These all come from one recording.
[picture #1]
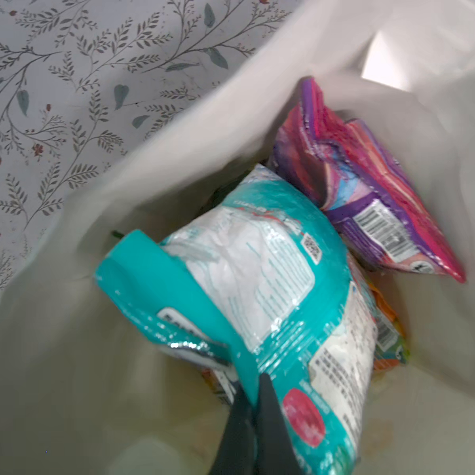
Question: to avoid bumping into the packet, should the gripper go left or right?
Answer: Left

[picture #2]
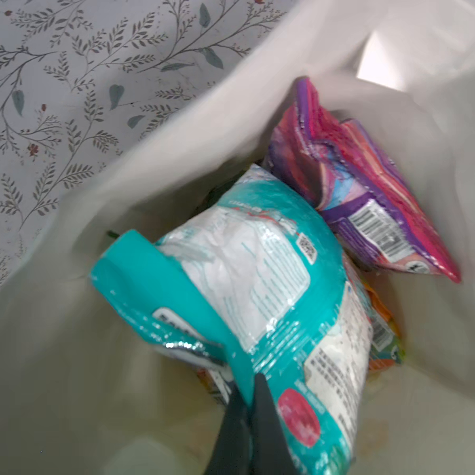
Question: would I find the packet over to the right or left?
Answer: Right

